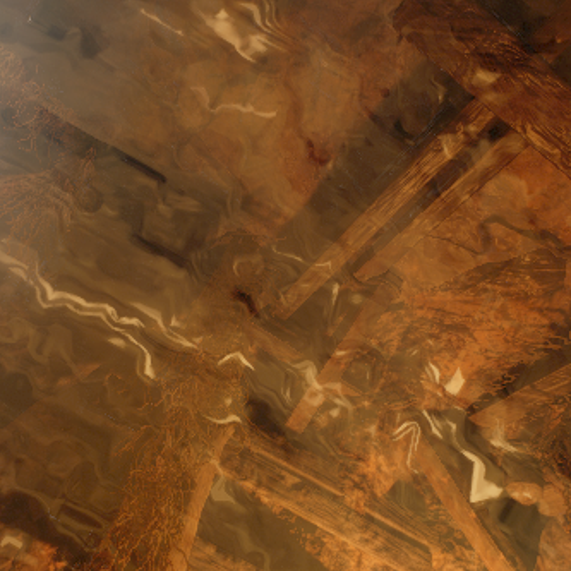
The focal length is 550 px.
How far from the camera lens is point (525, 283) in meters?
3.97

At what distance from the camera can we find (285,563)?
3.37 meters

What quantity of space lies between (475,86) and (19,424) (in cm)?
303

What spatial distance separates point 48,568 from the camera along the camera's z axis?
8.65ft

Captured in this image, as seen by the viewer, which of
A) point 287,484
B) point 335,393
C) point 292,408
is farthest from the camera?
point 335,393

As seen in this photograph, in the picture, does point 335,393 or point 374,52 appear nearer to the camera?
point 374,52

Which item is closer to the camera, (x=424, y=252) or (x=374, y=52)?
(x=374, y=52)

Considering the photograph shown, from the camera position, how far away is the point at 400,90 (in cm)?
347

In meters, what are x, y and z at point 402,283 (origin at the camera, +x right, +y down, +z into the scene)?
(0.79, 0.02, 4.03)

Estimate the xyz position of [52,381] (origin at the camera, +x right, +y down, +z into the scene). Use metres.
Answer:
(-1.47, 0.60, 3.25)

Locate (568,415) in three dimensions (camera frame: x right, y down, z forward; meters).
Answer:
(2.07, 1.00, 4.25)

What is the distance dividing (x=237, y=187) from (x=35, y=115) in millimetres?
1363

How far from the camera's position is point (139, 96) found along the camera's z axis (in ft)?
11.7

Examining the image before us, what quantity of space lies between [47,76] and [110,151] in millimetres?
559

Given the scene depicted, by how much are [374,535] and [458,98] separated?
2.74 m

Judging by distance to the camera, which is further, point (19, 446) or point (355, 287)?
point (355, 287)

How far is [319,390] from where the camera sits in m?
3.91

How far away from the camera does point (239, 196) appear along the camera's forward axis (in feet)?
13.1

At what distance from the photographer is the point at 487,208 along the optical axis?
12.5 feet

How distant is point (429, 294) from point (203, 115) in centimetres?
195

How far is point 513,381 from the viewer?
4398 millimetres

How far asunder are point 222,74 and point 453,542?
141 inches

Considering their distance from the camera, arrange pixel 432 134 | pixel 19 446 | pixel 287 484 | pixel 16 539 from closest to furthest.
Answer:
1. pixel 16 539
2. pixel 19 446
3. pixel 432 134
4. pixel 287 484
